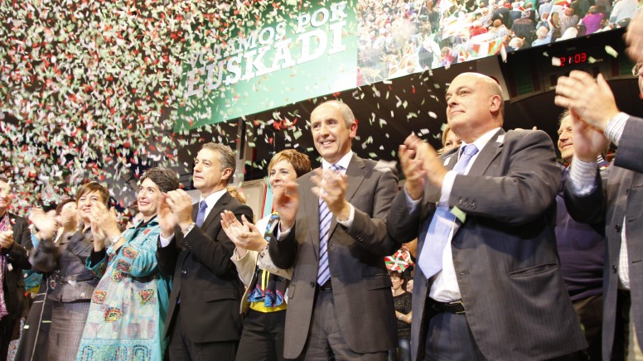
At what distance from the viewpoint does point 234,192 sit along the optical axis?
372 centimetres

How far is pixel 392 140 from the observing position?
11.0 metres

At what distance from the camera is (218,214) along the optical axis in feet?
10.7

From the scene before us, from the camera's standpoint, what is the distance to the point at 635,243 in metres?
1.75

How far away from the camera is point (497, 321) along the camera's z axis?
177 cm

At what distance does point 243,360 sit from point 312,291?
650 millimetres

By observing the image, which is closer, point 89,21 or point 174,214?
point 174,214

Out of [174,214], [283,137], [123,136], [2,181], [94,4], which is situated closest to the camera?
[174,214]

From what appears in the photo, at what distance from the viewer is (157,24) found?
740 centimetres

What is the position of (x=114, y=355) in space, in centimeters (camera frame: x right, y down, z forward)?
(-119, 101, 327)

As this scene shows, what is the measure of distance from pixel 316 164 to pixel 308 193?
7.06 meters

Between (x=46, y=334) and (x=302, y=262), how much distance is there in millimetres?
2741

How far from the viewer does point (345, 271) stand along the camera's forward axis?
240 cm

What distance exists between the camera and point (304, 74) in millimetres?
7403

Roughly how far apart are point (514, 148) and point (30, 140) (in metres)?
9.09

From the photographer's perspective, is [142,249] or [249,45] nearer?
[142,249]

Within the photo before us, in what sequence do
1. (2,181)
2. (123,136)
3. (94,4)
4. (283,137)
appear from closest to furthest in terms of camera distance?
(2,181), (94,4), (123,136), (283,137)

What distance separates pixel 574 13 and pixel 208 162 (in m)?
4.16

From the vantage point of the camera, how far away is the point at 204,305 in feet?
10.1

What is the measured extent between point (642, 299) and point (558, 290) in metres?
0.25

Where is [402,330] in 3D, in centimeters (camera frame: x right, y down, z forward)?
(69, 128, 476)

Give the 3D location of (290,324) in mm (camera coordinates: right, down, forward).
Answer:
(-136, 631, 2473)

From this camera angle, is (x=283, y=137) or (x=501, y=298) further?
(x=283, y=137)
